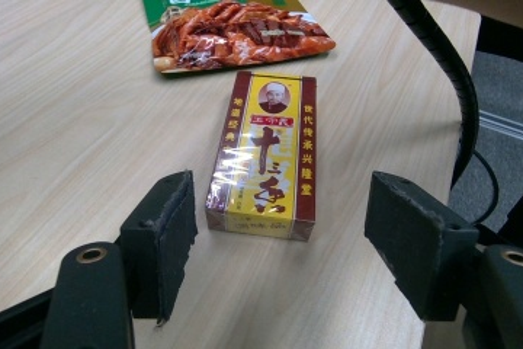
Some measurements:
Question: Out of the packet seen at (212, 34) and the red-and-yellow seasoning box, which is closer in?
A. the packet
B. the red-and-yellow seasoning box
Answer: B

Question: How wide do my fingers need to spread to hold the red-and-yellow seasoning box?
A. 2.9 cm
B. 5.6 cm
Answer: B

